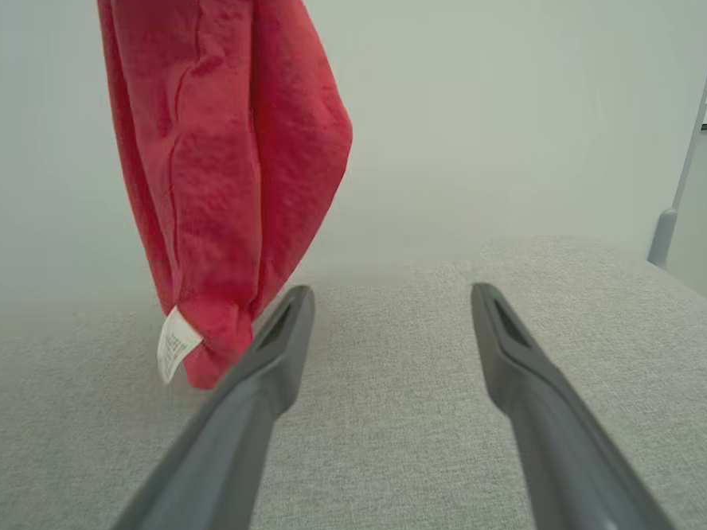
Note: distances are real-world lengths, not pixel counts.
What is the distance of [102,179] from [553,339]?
2.647 ft

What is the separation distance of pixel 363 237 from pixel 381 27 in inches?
15.40

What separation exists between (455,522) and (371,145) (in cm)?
66.2

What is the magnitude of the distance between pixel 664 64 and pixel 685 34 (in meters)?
0.060

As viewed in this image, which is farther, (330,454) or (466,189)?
(466,189)

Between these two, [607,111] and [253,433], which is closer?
[253,433]

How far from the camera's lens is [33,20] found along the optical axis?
0.636m

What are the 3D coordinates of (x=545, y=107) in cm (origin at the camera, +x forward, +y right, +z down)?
(73.4, 37.2, -30.5)

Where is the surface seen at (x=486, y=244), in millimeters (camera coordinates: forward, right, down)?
(484, 168, -25)

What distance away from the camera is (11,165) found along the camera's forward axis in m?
0.736

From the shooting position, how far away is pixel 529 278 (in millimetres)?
401

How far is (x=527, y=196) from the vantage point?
2.676 feet

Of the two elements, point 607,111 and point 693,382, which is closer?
point 693,382

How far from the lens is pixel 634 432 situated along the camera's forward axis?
23.2cm

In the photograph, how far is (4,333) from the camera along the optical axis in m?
0.398

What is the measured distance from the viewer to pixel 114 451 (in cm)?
25.7

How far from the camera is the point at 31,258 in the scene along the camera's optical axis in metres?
0.822

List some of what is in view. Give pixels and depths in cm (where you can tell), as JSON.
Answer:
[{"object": "hanging garment", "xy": [220, 163]}, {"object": "white wall", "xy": [506, 99], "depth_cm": 72.4}]
